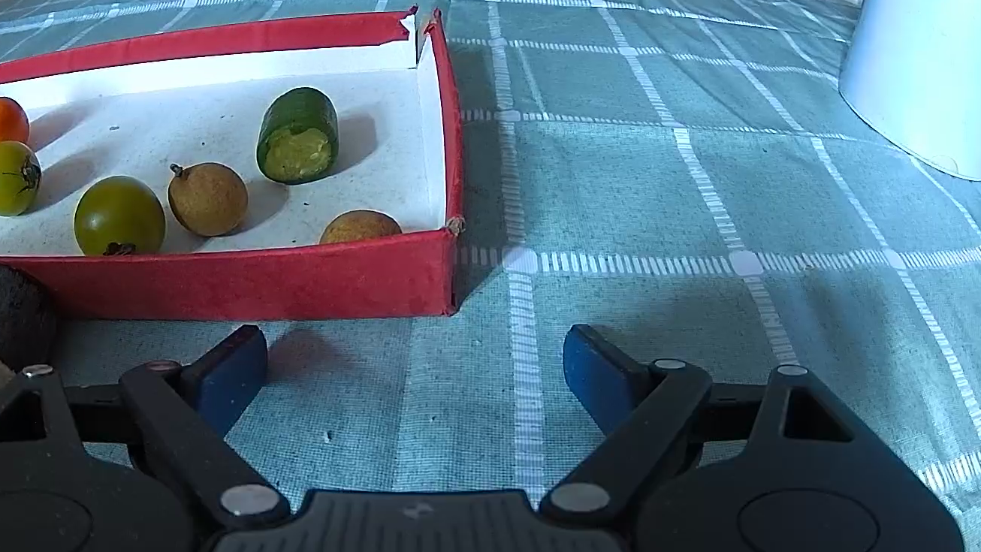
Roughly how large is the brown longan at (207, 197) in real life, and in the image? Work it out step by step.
Physical size: about 2.8 cm
Opposite edges: (207, 162), (207, 238)
Apparent size = 238 - 162 = 76 px
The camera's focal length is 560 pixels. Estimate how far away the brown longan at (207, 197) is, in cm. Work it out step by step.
Distance = focal length * physical size / apparent size = 560 * 2.8 / 76 = 20.6 cm
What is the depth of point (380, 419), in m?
0.14
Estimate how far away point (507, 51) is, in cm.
34.9
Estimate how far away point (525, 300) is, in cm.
18.0
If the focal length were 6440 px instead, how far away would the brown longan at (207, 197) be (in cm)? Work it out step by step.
Distance = focal length * physical size / apparent size = 6440 * 2.8 / 76 = 237.3 cm
